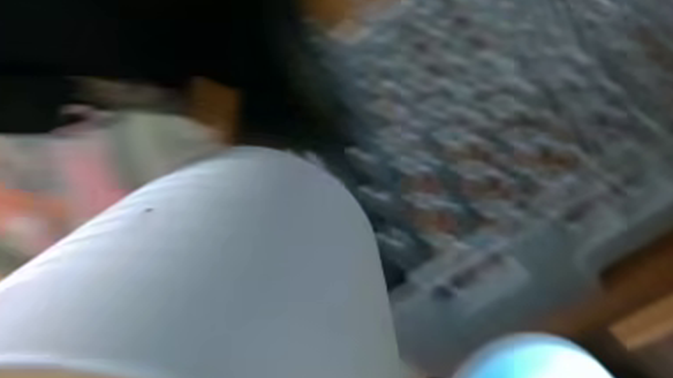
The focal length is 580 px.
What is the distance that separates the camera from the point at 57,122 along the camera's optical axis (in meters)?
0.19

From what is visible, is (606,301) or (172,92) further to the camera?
(606,301)

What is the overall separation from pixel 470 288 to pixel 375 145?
285 millimetres

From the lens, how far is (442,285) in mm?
375

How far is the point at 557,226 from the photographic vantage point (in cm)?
35.6

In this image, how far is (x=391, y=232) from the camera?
0.55m

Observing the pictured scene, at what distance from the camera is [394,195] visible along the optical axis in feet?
1.89

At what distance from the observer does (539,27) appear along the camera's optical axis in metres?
0.58

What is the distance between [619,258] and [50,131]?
13.88 inches

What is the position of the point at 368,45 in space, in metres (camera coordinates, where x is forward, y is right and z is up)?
(0.757, 0.043, 0.186)

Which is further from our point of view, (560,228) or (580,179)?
(580,179)

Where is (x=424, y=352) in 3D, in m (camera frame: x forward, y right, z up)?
(0.415, 0.066, -0.121)

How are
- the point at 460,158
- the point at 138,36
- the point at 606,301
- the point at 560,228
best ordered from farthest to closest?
the point at 460,158 → the point at 606,301 → the point at 560,228 → the point at 138,36

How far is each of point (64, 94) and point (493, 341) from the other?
0.34 m

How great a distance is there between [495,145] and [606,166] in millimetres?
113

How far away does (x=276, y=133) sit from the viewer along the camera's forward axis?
0.685 feet

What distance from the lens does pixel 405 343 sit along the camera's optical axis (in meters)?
0.41

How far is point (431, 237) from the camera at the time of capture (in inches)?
20.32

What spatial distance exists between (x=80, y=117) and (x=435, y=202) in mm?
388

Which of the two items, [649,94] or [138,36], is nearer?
[138,36]

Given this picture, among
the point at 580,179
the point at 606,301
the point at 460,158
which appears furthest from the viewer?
the point at 460,158

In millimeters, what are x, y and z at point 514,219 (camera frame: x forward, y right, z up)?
(474, 152, -26)

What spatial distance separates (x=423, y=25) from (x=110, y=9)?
57.0 cm
